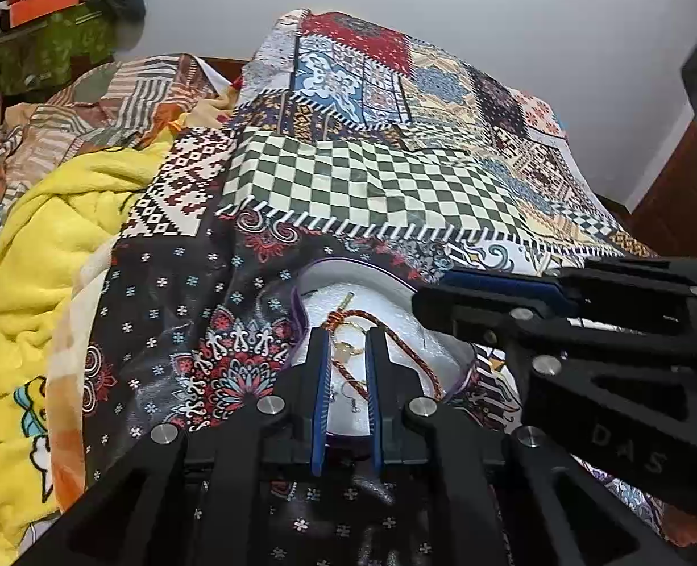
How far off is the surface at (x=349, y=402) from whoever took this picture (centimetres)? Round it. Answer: Approximately 15 cm
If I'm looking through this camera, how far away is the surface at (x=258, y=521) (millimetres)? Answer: Approximately 52 mm
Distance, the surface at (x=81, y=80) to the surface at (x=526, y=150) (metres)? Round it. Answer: Approximately 1.15 m
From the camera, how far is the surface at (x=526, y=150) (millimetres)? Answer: Approximately 616 mm
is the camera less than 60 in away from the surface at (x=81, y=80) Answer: Yes
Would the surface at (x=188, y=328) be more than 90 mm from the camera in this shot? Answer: Yes
